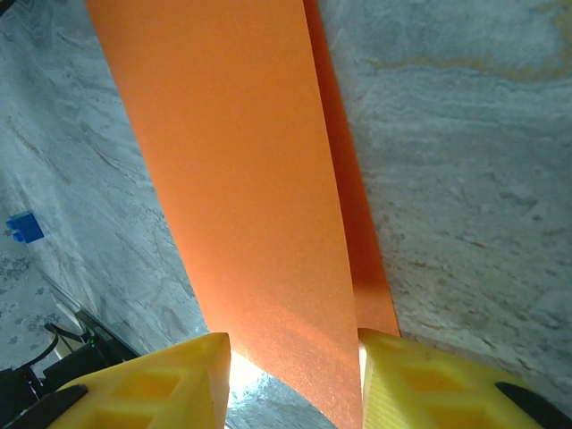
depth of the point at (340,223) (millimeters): 89
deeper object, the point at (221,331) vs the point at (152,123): point at (221,331)
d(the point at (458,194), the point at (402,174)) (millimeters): 12
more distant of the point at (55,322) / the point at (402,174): point at (55,322)
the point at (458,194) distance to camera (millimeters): 67
